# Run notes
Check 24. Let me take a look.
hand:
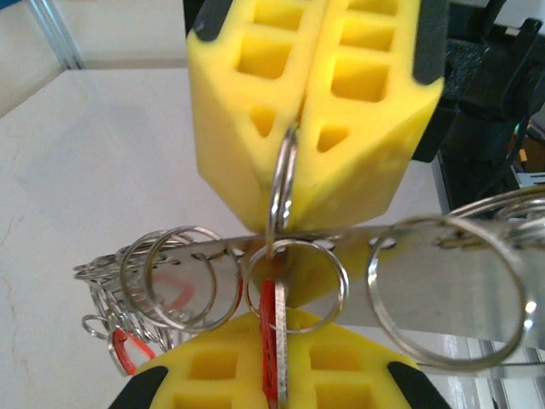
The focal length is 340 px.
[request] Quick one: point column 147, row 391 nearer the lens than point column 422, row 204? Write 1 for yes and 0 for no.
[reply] 1
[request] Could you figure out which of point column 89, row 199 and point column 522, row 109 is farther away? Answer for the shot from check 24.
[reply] Point column 89, row 199, I'd say.
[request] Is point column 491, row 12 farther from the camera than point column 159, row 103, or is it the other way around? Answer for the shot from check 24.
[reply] That would be point column 159, row 103.
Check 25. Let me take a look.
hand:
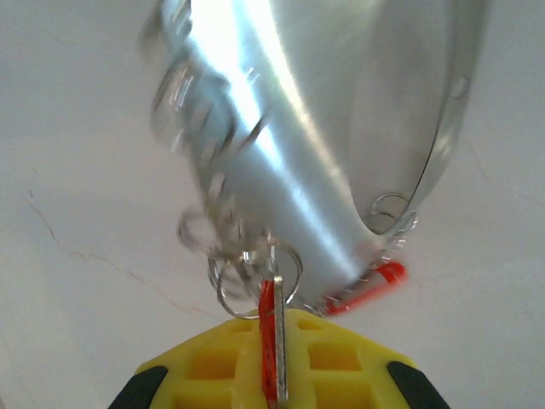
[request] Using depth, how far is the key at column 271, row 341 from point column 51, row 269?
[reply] About 32.4 cm.
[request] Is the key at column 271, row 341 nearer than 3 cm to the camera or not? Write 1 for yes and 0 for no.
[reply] 0
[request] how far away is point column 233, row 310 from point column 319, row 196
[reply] That's roughly 10.1 cm.
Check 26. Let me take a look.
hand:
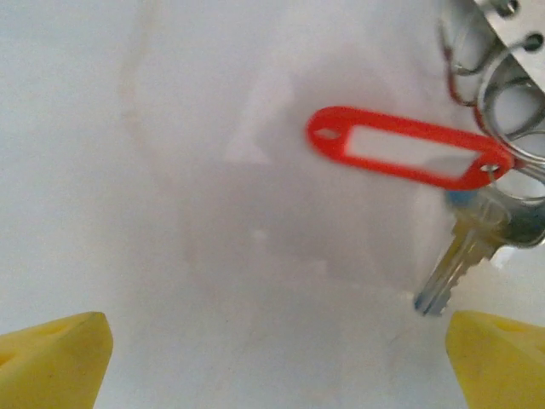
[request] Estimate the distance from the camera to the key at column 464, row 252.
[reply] Close to 9.7 cm.
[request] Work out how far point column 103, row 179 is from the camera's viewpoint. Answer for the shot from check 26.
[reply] The camera is 11.1 cm from point column 103, row 179.
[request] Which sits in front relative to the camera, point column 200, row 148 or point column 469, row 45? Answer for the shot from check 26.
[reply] Point column 469, row 45, by the look of it.
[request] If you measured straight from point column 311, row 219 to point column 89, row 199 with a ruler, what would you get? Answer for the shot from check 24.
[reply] About 41.8 cm.
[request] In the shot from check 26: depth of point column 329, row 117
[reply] Roughly 8.8 cm from the viewpoint.
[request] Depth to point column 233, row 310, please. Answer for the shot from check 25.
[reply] It's about 22.6 cm away.
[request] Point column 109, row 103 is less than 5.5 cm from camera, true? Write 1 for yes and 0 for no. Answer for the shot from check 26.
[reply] 0
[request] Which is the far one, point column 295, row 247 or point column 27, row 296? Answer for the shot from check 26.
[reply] I'd go with point column 27, row 296.
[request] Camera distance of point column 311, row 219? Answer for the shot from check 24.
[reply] Around 6.3 cm.
